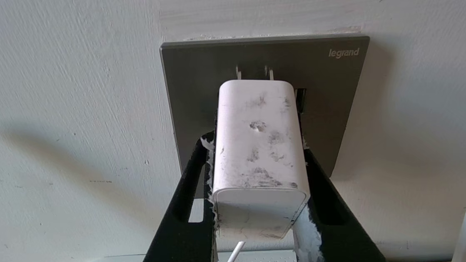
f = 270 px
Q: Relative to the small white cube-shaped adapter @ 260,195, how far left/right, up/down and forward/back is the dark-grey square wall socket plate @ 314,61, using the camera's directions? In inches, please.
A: right by 1.0, up by 2.0, forward by 1.1
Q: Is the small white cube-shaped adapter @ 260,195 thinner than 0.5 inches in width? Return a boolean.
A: False
